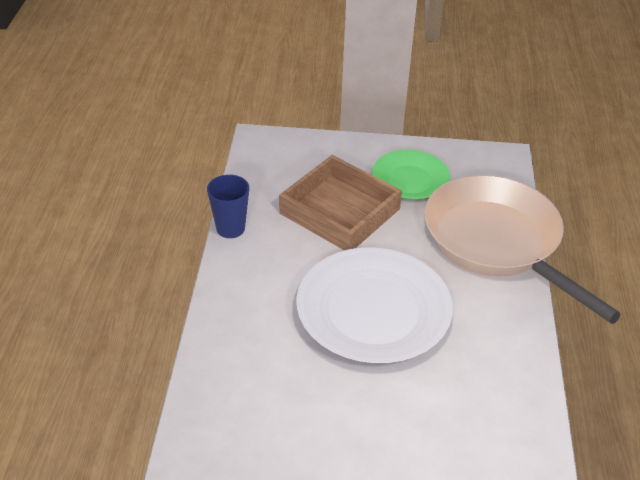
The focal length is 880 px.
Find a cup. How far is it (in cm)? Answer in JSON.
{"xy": [229, 211], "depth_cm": 149.5}
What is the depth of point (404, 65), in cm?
265.0
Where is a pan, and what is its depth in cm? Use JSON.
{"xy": [502, 232], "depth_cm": 157.1}
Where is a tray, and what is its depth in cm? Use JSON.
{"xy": [340, 202], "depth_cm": 162.1}
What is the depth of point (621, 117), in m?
3.288
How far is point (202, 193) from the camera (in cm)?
291.8
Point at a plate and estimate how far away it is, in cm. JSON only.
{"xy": [412, 172], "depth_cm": 168.8}
